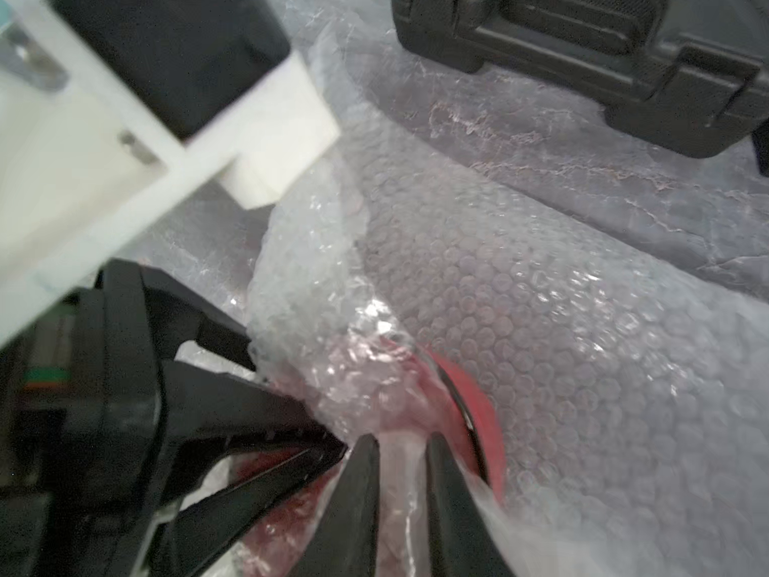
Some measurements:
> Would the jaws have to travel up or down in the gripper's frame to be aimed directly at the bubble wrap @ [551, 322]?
In the gripper frame, the vertical direction toward the bubble wrap @ [551, 322] is down.
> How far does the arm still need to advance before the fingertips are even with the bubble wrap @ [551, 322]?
10.7 cm ahead.
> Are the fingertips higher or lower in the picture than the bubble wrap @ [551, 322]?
The fingertips are lower in the picture.
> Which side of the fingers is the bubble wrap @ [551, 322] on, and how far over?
8.7 cm to the right to line up with the bubble wrap @ [551, 322].
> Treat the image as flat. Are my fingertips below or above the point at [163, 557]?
The fingertips appear above the point at [163, 557] in the image.
